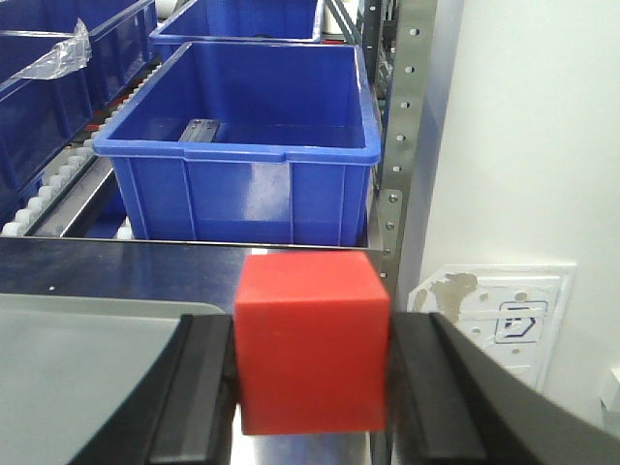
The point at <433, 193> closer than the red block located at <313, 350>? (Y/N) N
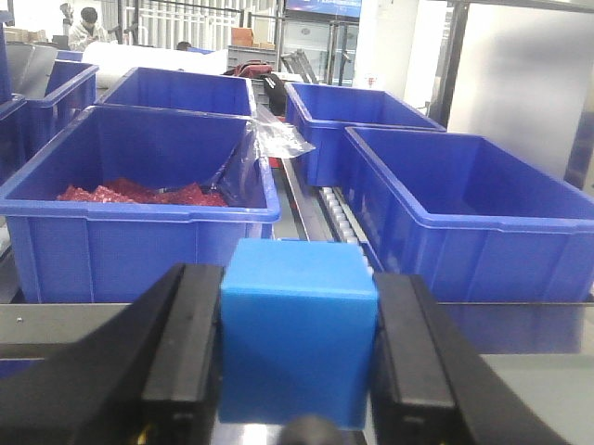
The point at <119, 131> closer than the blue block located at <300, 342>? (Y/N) N
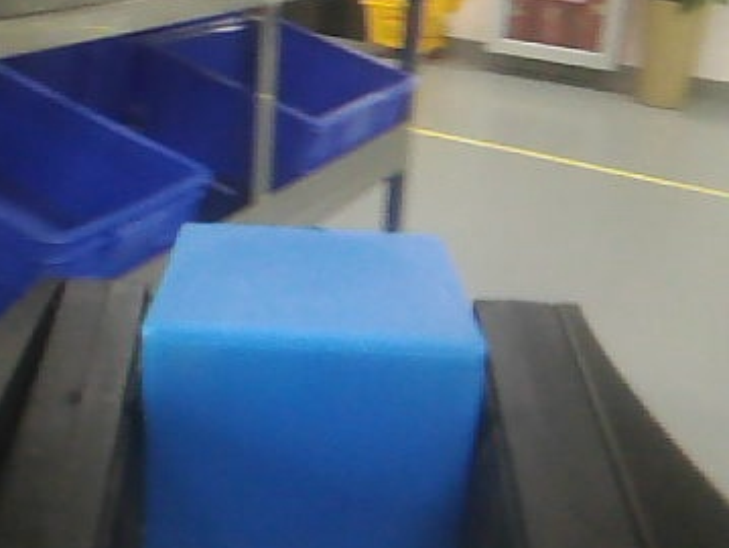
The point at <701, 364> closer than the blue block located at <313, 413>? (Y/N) N
